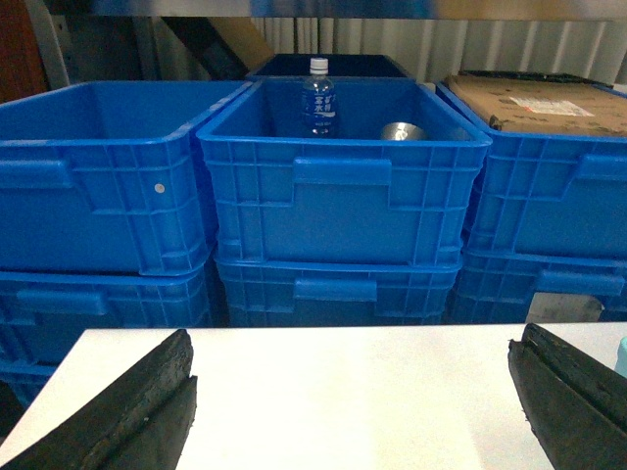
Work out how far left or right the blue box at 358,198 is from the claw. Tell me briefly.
About 3.3 centimetres right.
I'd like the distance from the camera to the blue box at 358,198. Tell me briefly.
44.4 centimetres from the camera.
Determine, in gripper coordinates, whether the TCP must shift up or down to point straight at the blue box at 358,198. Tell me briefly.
Shift down.
